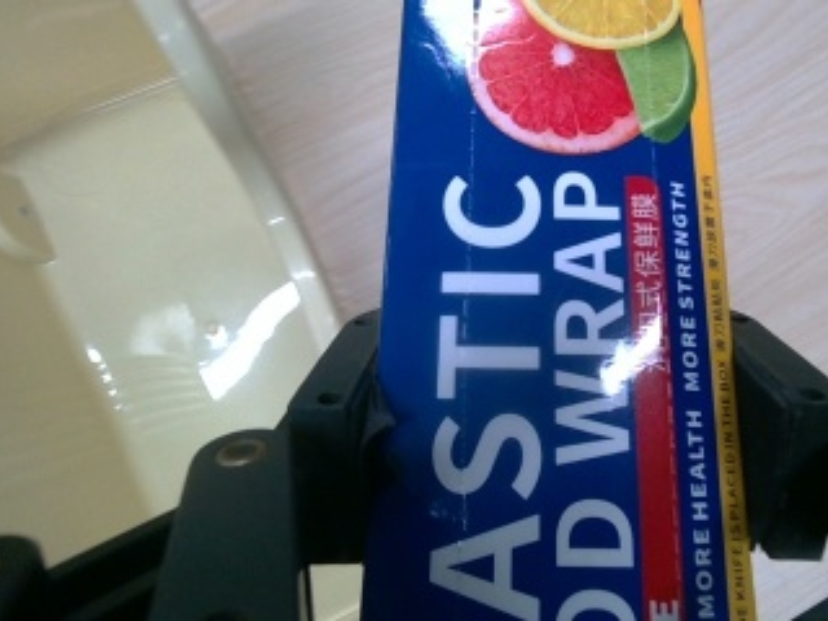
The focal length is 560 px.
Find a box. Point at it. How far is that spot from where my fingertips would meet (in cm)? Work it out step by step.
Where the fingertips would meet: at (539, 348), depth ≈ 11.4 cm
Box: at (557, 511), depth ≈ 7.9 cm
Forward = object depth - fingertip depth = 7.9 - 11.4 = -3.5 cm
Right of the fingertips ≈ 0.0 cm
Down from the fingertips ≈ 2.1 cm
Straight-line distance = sqrt(forward^2 + right^2 + down^2) = sqrt((-3.5)^2 + 0.0^2 + 2.1^2) = 4.1 cm
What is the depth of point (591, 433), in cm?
8.2
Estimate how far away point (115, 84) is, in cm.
31.3
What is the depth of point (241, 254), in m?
0.325
